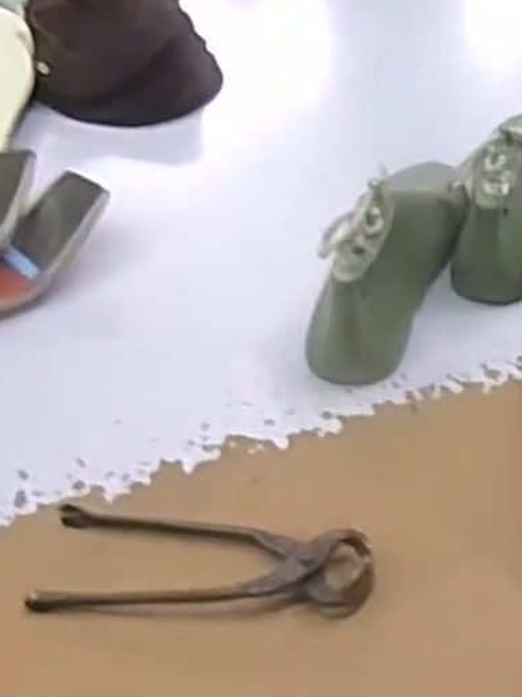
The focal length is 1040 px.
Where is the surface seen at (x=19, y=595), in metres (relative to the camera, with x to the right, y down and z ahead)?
(-0.118, 0.122, 0.546)

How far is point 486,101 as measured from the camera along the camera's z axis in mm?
1082

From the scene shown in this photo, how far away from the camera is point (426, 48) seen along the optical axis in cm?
117.2

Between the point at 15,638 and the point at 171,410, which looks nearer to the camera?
the point at 15,638

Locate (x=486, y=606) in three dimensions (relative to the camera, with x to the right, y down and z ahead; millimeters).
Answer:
(112, 129, 519)

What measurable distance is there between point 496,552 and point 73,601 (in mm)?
214

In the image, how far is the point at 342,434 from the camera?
2.021 feet

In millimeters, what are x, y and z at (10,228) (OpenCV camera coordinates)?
(-183, -90, 796)

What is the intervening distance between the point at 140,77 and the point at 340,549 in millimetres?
613

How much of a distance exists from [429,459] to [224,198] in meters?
0.390

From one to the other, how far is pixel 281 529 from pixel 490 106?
25.87 inches

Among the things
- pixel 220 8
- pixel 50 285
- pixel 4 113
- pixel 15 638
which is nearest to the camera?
pixel 15 638

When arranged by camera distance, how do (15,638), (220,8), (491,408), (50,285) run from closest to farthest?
(15,638)
(491,408)
(50,285)
(220,8)

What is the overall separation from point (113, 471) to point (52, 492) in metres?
0.035

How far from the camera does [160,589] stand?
0.539 m

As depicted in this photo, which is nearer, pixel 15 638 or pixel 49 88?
pixel 15 638

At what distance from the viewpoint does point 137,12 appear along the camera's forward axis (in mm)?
1018

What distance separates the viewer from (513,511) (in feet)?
1.812

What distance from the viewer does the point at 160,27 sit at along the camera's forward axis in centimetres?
102.1

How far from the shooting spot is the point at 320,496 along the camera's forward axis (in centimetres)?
57.9

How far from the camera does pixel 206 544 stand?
1.829ft

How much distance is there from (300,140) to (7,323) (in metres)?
0.404

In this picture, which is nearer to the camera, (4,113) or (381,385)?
(381,385)
